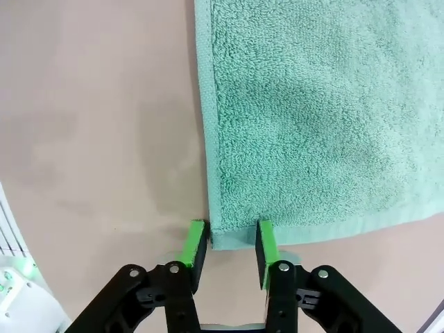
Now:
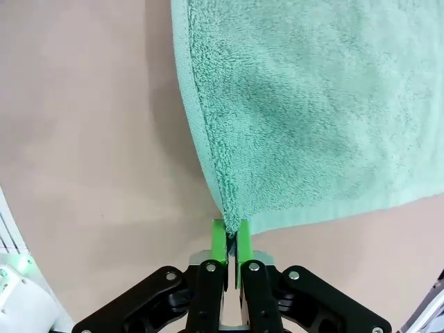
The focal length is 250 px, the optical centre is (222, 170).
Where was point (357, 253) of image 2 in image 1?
[376, 269]
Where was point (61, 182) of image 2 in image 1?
[70, 190]
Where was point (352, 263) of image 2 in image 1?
[370, 279]
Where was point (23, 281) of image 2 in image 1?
[28, 284]
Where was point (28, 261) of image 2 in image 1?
[34, 264]
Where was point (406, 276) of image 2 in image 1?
[420, 291]
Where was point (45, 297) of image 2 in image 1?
[50, 301]
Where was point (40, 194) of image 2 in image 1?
[48, 202]
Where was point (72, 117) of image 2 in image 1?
[84, 122]
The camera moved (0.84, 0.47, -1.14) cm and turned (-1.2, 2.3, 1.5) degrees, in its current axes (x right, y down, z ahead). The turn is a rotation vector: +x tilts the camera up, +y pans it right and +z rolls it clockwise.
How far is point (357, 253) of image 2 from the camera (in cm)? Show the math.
Match in image 1: (376, 269)
Lens distortion: too large to triangulate
Estimated depth ≈ 21.8 cm
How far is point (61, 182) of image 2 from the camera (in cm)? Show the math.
Match in image 1: (70, 190)
Lens distortion: too large to triangulate
Estimated depth ≈ 14.3 cm
